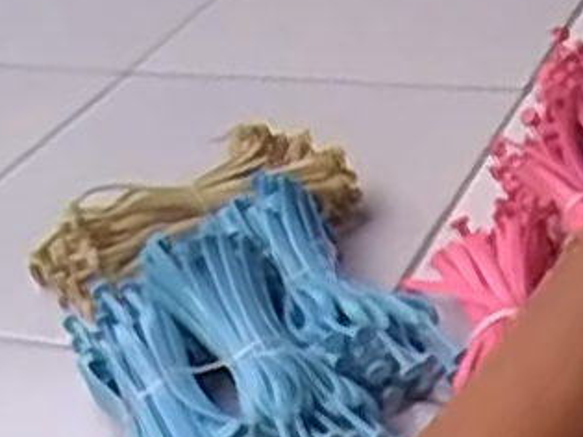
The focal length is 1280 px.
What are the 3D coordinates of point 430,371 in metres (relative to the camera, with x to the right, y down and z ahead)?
(0.079, 0.087, 0.724)

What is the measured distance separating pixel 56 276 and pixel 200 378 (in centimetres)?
18.8

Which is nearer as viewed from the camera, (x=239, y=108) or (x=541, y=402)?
(x=541, y=402)

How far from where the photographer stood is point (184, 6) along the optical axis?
1.75 meters

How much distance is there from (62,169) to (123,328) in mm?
406

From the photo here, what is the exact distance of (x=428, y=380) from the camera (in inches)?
28.68

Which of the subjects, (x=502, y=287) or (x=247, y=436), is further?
(x=502, y=287)

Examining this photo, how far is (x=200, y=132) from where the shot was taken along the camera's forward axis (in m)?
1.26

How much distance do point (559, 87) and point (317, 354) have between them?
242 millimetres

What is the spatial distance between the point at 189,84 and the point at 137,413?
0.55 m

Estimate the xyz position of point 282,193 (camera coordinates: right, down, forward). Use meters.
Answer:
(-0.006, -0.016, 0.823)

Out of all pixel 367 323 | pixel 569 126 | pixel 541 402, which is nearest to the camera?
pixel 541 402

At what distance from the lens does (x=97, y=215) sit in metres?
0.87

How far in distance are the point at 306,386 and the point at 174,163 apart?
592 millimetres

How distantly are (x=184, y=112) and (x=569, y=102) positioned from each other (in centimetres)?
49.7

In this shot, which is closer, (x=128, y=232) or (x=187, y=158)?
(x=128, y=232)

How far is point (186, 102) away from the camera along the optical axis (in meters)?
1.22

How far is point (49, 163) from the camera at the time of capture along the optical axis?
111.6cm

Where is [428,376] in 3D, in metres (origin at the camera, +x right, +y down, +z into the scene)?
(0.078, 0.090, 0.725)

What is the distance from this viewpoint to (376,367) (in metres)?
0.71

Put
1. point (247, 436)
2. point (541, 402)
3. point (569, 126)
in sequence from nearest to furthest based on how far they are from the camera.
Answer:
point (541, 402), point (247, 436), point (569, 126)

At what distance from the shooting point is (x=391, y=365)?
71.3cm

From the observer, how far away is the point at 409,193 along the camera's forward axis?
1.04 meters
